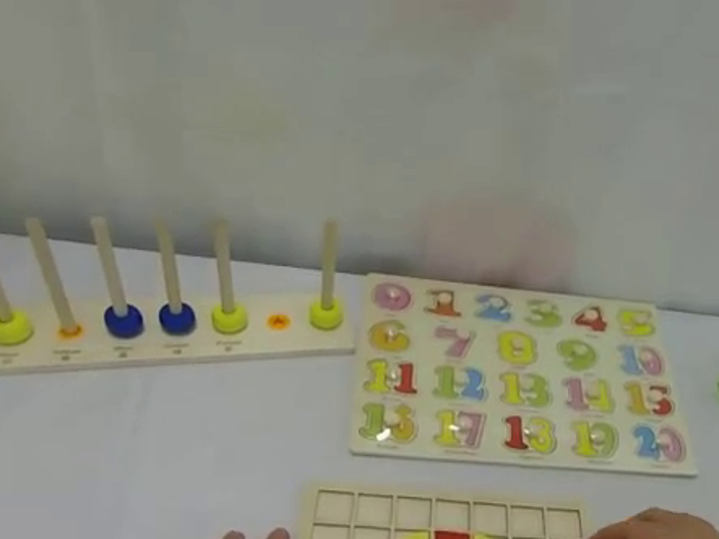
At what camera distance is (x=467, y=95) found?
662 mm

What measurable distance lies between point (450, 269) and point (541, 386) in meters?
0.168

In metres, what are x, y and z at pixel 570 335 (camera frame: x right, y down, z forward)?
(0.207, 0.071, 0.728)

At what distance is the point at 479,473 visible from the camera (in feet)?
1.954

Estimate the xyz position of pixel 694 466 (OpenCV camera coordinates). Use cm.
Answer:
(29.2, 18.9, 61.6)

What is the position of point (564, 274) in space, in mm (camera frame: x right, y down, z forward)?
(208, 4, 760)

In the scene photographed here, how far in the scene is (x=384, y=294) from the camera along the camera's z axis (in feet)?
2.465

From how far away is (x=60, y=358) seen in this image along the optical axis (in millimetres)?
667

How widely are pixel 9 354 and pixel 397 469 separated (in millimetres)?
330

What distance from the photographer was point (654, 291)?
775 millimetres

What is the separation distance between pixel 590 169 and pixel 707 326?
0.851 ft

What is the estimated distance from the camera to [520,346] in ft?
2.331

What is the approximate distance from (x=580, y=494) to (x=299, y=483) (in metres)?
0.225

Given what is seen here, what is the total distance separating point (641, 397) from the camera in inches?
26.40

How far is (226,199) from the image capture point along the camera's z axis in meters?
0.737

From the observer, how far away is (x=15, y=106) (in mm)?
697
